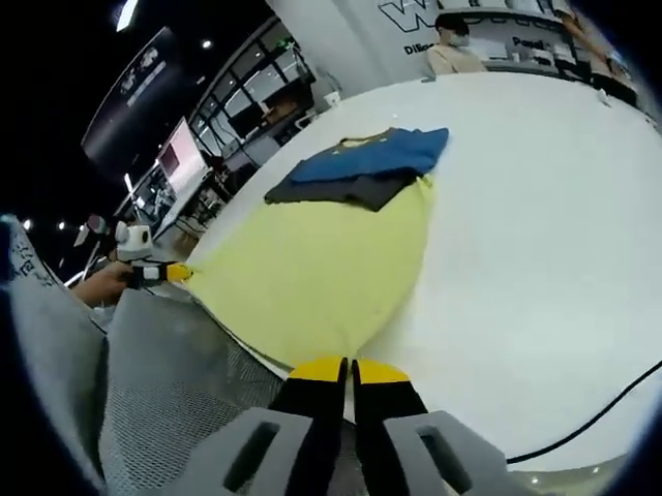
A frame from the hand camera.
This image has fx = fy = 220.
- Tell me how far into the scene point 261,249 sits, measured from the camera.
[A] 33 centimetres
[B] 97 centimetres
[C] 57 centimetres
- A
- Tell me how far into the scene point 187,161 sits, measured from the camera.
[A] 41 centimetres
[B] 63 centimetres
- B
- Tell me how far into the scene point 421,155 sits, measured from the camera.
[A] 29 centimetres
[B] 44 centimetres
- A
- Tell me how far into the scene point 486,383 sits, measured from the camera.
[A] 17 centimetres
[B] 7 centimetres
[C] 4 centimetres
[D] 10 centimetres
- D
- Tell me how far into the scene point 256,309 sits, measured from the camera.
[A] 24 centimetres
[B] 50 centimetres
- A
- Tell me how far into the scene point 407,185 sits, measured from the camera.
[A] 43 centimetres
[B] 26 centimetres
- B
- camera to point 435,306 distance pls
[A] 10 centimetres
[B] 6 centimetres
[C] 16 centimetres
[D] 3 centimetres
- C
